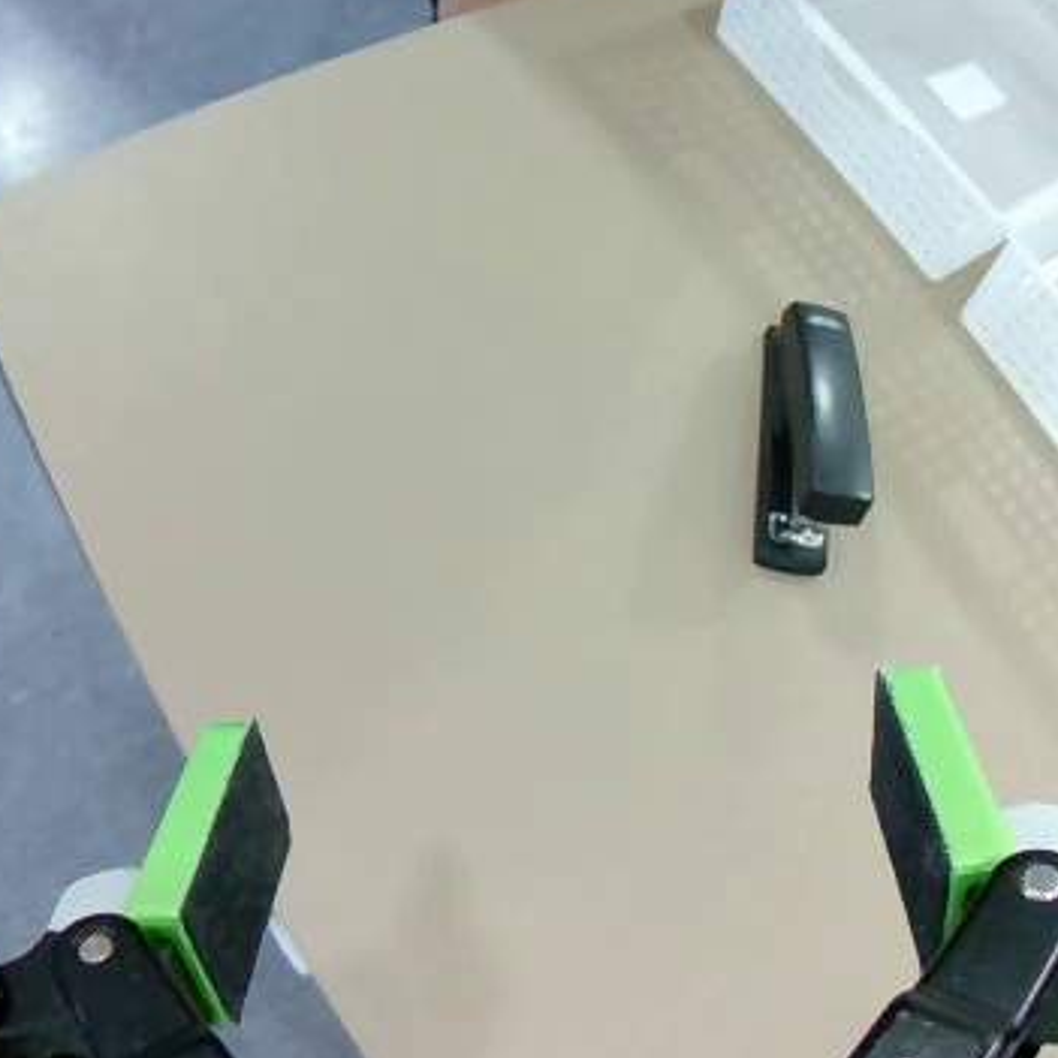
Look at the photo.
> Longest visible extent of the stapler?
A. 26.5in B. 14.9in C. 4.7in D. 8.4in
C.
